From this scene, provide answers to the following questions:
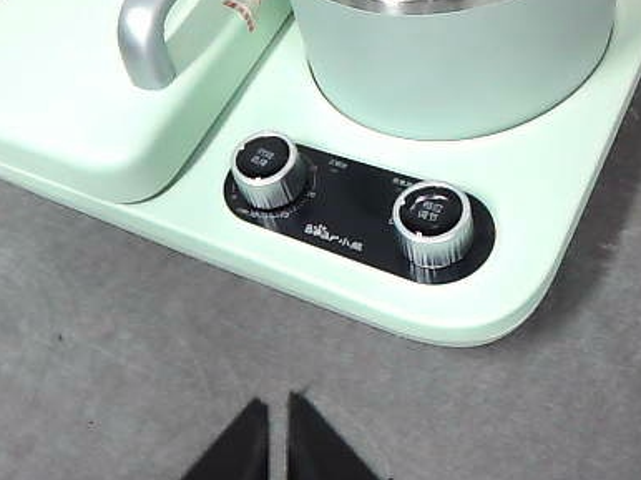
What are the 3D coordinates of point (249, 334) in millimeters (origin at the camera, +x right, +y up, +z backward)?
(-37, -50, -389)

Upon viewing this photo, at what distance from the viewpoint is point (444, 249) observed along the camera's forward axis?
0.317 metres

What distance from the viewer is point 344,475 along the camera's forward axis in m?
0.094

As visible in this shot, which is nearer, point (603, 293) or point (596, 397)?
point (596, 397)

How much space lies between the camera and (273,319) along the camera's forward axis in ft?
1.284

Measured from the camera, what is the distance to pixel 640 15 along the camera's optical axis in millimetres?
381

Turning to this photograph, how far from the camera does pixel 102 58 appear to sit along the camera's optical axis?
39.2 cm

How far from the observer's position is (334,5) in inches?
12.48

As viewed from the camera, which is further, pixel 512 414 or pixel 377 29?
pixel 512 414

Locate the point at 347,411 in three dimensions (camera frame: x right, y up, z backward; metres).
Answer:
(0.013, -0.081, -0.357)

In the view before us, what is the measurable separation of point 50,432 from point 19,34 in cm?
22.3

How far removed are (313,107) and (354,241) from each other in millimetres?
90

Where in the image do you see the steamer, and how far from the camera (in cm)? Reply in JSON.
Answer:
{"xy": [459, 30], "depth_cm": 30.5}

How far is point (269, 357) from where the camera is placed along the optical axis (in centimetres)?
38.0

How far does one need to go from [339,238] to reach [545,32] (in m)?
0.122

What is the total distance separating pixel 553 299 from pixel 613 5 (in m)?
0.139

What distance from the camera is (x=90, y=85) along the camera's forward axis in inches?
15.10

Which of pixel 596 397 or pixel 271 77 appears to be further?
pixel 271 77
